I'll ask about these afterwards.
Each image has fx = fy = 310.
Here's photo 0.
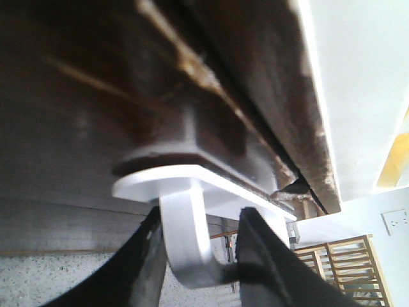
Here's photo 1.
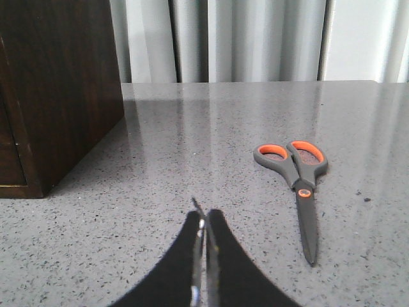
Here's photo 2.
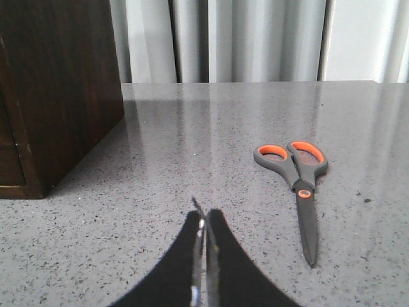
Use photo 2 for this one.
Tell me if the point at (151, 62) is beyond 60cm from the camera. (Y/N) Y.
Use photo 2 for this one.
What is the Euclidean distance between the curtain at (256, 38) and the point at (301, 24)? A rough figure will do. About 10cm.
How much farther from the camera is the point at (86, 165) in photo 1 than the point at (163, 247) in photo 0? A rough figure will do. 27cm.
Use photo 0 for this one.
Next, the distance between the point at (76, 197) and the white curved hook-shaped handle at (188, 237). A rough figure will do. About 4cm.
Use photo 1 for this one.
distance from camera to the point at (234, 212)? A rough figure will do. About 27cm.
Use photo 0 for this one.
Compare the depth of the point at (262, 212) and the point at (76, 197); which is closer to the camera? The point at (76, 197).
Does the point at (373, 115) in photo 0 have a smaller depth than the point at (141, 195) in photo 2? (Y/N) Y.
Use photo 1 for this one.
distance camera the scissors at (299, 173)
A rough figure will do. About 32cm.
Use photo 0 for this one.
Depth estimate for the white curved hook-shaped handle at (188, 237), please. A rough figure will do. About 9cm.
